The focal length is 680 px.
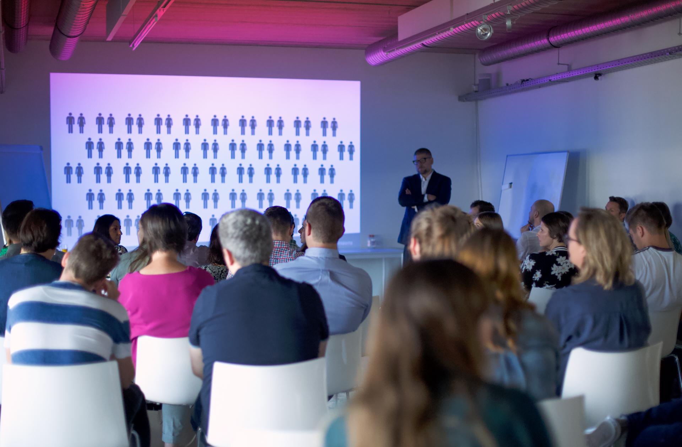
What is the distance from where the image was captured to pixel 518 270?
2113 mm

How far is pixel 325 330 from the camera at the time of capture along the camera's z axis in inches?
101

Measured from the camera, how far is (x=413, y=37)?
7.07 meters

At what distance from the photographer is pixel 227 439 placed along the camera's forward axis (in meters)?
2.28

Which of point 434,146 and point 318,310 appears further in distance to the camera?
point 434,146

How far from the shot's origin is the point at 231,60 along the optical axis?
29.9 ft

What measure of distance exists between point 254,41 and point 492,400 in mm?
8463

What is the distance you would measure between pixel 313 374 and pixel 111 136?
7170mm

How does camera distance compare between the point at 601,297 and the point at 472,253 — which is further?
the point at 601,297

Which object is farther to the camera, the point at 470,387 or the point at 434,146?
the point at 434,146

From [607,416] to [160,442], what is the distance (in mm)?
2478

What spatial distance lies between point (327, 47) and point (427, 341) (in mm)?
8761

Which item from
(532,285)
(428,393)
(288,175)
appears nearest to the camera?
(428,393)

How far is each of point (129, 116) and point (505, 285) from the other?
24.7ft

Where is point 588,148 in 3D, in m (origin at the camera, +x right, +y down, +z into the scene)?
(2.91, -0.88, 7.99)

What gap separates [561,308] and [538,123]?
6.57m

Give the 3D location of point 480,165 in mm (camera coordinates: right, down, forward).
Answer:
(2085, -866, 10133)

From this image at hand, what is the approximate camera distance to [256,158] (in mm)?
9172

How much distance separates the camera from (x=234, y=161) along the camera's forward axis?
9.08 meters

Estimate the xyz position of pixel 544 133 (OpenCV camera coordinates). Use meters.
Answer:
(2.61, -1.15, 8.73)

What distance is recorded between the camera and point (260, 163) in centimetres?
918

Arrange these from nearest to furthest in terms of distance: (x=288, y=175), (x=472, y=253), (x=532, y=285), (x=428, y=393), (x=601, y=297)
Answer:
(x=428, y=393) < (x=472, y=253) < (x=601, y=297) < (x=532, y=285) < (x=288, y=175)

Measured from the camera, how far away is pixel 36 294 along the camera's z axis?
237cm
